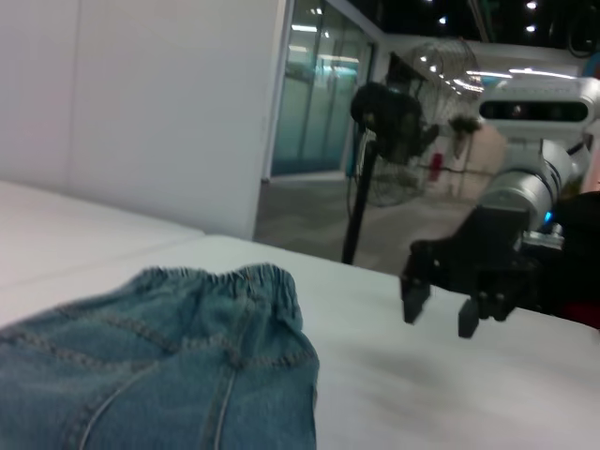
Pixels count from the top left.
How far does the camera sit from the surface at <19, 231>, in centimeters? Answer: 77.3 cm
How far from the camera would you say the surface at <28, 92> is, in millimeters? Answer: 1090 mm
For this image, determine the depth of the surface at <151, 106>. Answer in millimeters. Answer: 1013 mm
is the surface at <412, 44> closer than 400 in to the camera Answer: yes
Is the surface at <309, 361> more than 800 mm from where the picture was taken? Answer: no
